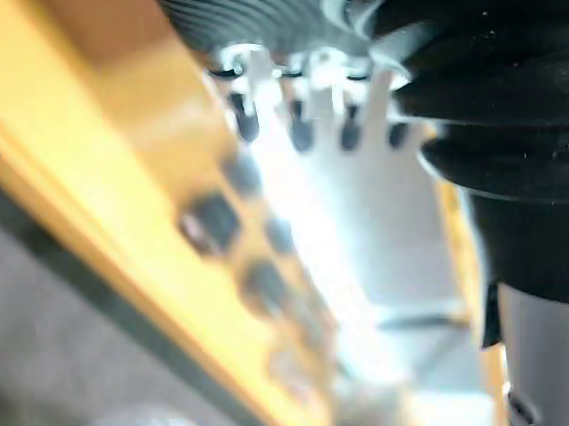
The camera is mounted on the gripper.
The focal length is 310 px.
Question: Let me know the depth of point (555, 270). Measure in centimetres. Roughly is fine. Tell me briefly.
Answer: The camera sees point (555, 270) at a depth of 7 cm.

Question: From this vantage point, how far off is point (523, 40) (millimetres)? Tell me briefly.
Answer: Along the camera's viewing axis, point (523, 40) is 49 mm out.

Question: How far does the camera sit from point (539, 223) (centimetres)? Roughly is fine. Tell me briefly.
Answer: The camera is separated from point (539, 223) by 7 cm.

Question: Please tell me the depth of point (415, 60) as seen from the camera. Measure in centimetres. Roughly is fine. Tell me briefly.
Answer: Along the camera's viewing axis, point (415, 60) is 7 cm out.

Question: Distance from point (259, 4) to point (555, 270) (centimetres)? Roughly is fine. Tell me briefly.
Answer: The real-world distance between point (555, 270) and point (259, 4) is approximately 10 cm.

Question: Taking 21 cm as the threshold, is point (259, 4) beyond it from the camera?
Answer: no

